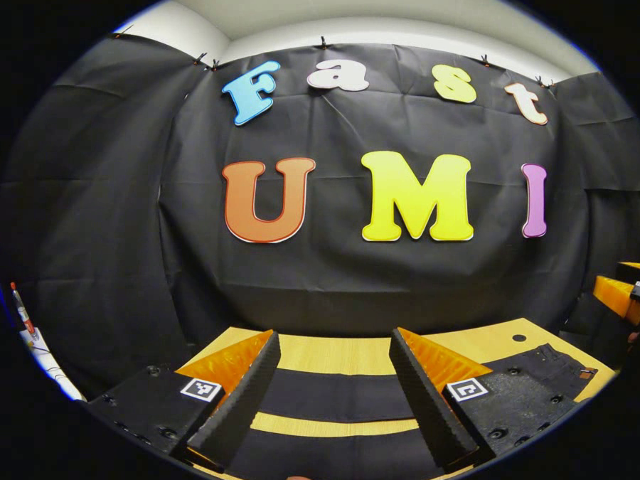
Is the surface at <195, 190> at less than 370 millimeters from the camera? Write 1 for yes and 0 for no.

0

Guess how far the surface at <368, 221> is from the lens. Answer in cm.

63.9

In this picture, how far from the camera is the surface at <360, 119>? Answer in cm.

63.1

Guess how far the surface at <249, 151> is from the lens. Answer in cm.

69.2

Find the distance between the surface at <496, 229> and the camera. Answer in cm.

57.4

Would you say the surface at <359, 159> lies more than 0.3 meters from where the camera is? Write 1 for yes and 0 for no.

1

